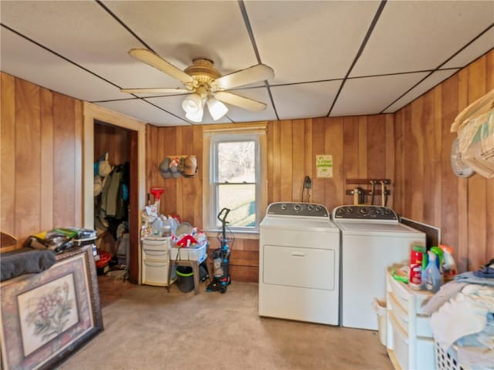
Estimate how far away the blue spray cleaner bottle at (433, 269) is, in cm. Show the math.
Edge pixels: (432, 251), (432, 292)
Actual size: about 28.1 cm
Size in the image = 292 - 251 = 41 px
Focal length: about 210 px
Depth = focal length * actual size / size in the image = 210 * 28.1 / 41 = 143.9 cm
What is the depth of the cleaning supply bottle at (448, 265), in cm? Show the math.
Edge pixels: (441, 244), (446, 281)
Actual size: about 27.1 cm
Size in the image = sqrt((446 - 441)^2 + (281 - 244)^2) = 37 px
Depth = focal length * actual size / size in the image = 210 * 27.1 / 37 = 153.8 cm
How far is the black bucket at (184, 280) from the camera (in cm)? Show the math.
Edge pixels: (184, 266), (185, 292)
Actual size: about 33.9 cm
Size in the image = sqrt((185 - 184)^2 + (292 - 266)^2) = 26 px
Depth = focal length * actual size / size in the image = 210 * 33.9 / 26 = 273.8 cm
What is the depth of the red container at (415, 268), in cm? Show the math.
Edge pixels: (416, 249), (414, 288)
Actual size: about 28.5 cm
Size in the image = sqrt((416 - 414)^2 + (288 - 249)^2) = 39 px
Depth = focal length * actual size / size in the image = 210 * 28.5 / 39 = 153.5 cm
